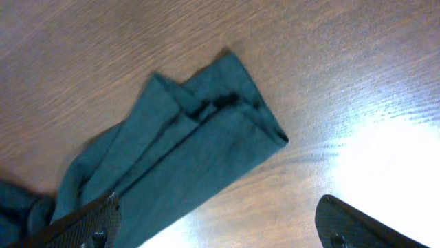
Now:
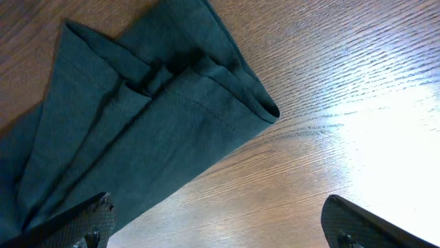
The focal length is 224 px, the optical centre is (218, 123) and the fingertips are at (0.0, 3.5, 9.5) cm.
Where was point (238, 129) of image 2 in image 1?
[258, 150]
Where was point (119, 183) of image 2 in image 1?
[162, 190]
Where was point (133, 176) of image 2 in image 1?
[175, 184]
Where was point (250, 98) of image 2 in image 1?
[268, 127]
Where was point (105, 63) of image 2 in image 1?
[172, 99]
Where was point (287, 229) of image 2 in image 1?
out of view
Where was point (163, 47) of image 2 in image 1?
[212, 91]
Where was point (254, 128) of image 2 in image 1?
[269, 150]
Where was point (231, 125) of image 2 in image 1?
[253, 147]
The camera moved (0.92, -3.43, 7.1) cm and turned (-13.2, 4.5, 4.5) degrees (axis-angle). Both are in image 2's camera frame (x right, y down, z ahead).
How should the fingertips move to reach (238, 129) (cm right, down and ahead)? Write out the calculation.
In image 1: (258, 150)
Lens distortion: small
With the camera's turn undone = (258, 150) rotated by (13.2, -4.5, -4.5) degrees = (240, 96)
Parallax in y = 96 - 129 = -33 px
Pixels from centre = 96 - 123 = -27 px
Depth = (focal length * move down - pixels from centre * move ahead) / parallax = (224 * (-3.43) - (-27) * 7.1) / (-33) = (-768.32 - (-191.7)) / (-33) = -576.62 / (-33) = 17.5 cm
Right of the camera = (x - centre x) * depth / focal length = (238 - 218) * 17.5 / 224 = 1.6 cm
Down from the camera = (y - centre y) * depth / focal length = (129 - 123) * 17.5 / 224 = 0.5 cm
Offset = (right, down, depth) - fingertips = (1.6, 0.5, 17.5) - (0.0, 3.5, 9.5) = (1.6, -3.0, 8.0) cm
Would the fingertips close on that exact spot? no
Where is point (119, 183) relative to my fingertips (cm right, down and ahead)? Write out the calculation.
In image 1: (162, 190)
Lens distortion: small
With the camera's turn undone = (162, 190) rotated by (13.2, -4.5, -4.5) degrees = (149, 142)
Parallax in y = 142 - 183 = -41 px
Pixels from centre = 142 - 123 = 19 px
Depth = (focal length * move down - pixels from centre * move ahead) / parallax = (224 * (-3.43) - 19 * 7.1) / (-41) = (-768.32 - 134.9) / (-41) = -903.22 / (-41) = 22.0 cm
Right of the camera = (x - centre x) * depth / focal length = (119 - 218) * 22.0 / 224 = -9.7 cm
Down from the camera = (y - centre y) * depth / focal length = (183 - 123) * 22.0 / 224 = 5.9 cm
Offset = (right, down, depth) - fingertips = (-9.7, 5.9, 22.0) - (0.0, 3.5, 9.5) = (-9.7, 2.4, 12.5) cm
Would the fingertips close on that exact spot? no
